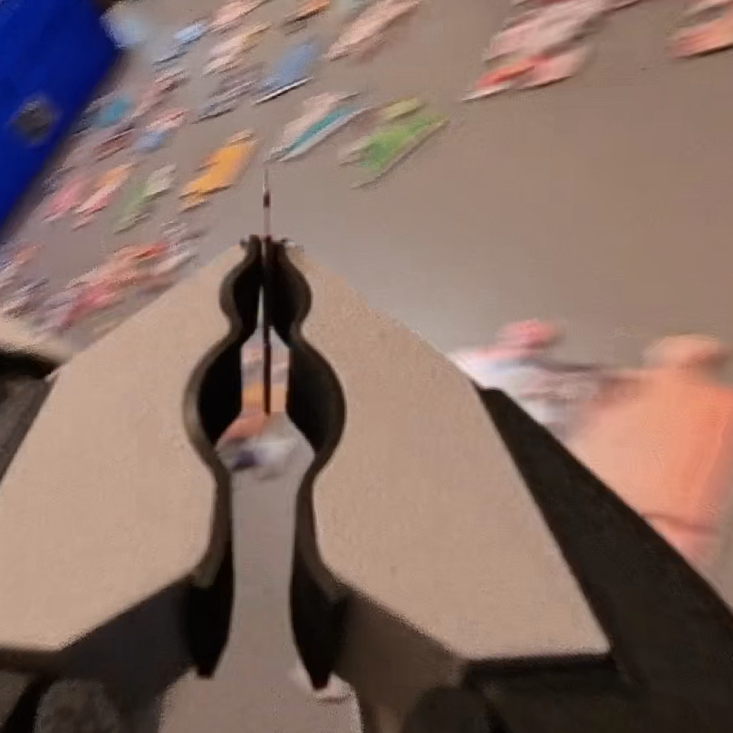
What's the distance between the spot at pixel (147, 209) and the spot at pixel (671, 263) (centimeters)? 31.1 cm.
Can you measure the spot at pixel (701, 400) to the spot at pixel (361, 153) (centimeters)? 18.5 cm.
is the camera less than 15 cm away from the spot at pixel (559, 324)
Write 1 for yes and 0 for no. 0
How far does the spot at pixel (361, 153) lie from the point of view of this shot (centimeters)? 31.0 cm.
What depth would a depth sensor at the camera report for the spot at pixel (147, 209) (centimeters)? 41.6 cm.
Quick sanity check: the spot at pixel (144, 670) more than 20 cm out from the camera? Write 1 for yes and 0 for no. 0
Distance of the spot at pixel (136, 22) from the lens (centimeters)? 71.0 cm.
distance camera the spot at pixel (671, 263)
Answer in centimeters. 19.5 cm.
